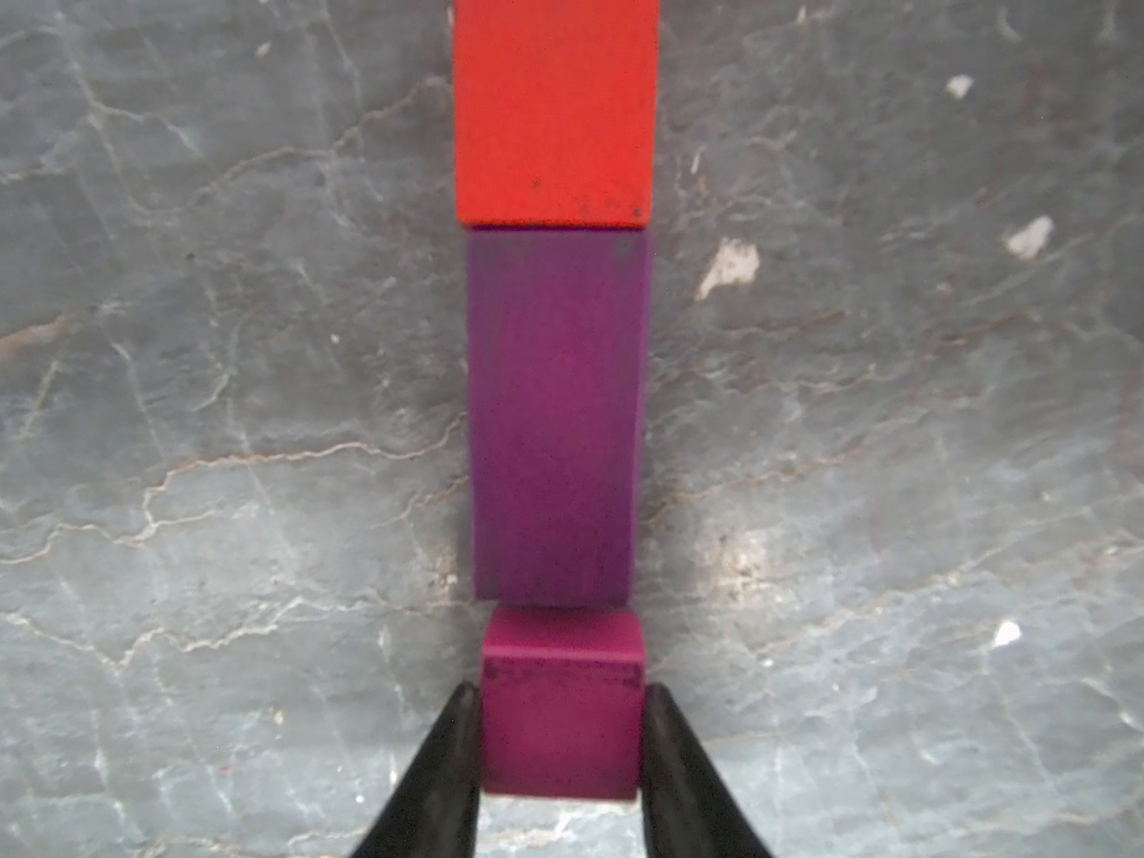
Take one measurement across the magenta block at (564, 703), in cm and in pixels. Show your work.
Actual size ≈ 2.8 cm
Edges: (481, 701), (643, 706)
Size in pixels = √((643 - 481)² + (706 - 701)²) = 162 px
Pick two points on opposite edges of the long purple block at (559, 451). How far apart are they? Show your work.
Actual size ≈ 5.8 cm
Edges: (559, 229), (559, 606)
Size in pixels = 606 - 229 = 377 px
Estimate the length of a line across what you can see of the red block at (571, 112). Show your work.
Actual size ≈ 2.9 cm
Edges: (455, 112), (653, 112)
Size in pixels = 653 - 455 = 198 px
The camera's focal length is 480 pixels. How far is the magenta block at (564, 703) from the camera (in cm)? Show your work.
Distance = focal length × actual size / size in pixels = 480 × 2.8 / 162 = 8.3 cm
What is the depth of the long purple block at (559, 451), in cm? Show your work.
Distance = focal length × actual size / size in pixels = 480 × 5.8 / 377 = 7.4 cm
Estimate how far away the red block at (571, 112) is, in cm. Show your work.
Distance = focal length × actual size / size in pixels = 480 × 2.9 / 198 = 7.0 cm
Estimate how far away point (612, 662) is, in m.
0.081
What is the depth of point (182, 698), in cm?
10.8
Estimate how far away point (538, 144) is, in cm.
7.0
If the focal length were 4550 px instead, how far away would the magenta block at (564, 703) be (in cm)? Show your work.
Distance = focal length × actual size / size in pixels = 4550 × 2.8 / 162 = 78.6 cm
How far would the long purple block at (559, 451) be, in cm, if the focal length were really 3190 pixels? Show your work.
Distance = focal length × actual size / size in pixels = 3190 × 5.8 / 377 = 49.1 cm
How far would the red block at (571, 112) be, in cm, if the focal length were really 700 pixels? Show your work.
Distance = focal length × actual size / size in pixels = 700 × 2.9 / 198 = 10.3 cm
